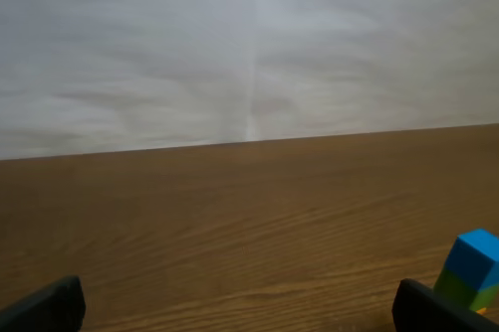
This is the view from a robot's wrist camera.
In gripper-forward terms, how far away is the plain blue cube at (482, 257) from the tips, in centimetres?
11.0 cm
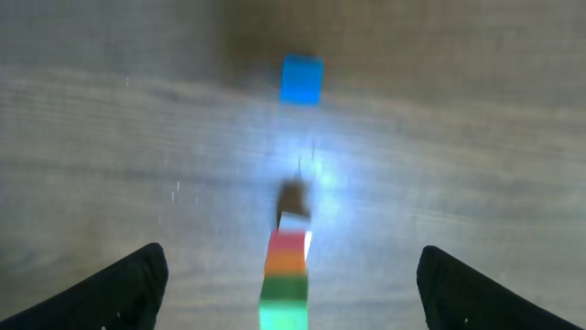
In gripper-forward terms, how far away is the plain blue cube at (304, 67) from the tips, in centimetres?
12.8 cm
